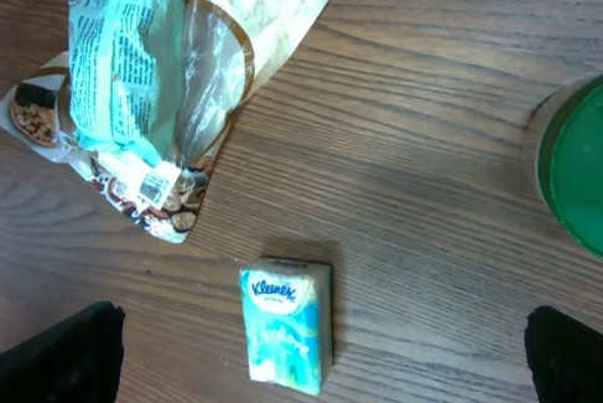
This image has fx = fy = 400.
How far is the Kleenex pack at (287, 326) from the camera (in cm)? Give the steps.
True span ≈ 5.4 cm
Endpoints: (243, 327), (331, 326)
Span in pixels = √((331 − 243)² + (327 − 326)²) = 88 px
Distance from the camera = focal length × true span ÷ span in pixels = 400 × 5.4 ÷ 88 = 24.5 cm
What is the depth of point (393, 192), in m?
0.230
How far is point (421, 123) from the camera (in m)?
0.219
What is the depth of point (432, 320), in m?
0.234
